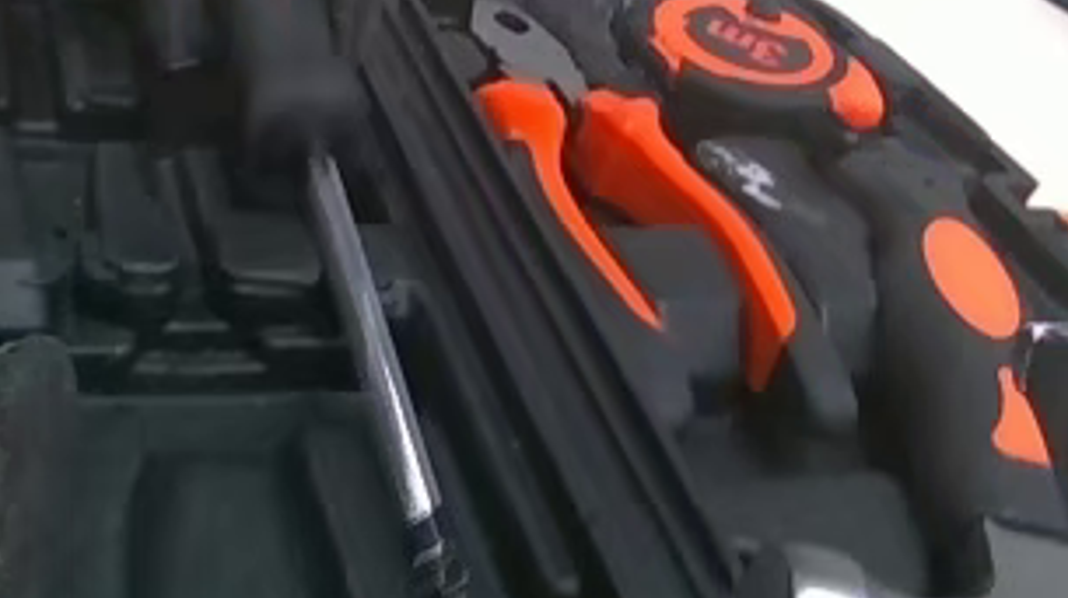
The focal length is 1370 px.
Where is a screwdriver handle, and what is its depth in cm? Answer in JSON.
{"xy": [954, 312], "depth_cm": 25.5}
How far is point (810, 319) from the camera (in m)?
0.25
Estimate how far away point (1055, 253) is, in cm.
28.9
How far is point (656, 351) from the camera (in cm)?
23.4
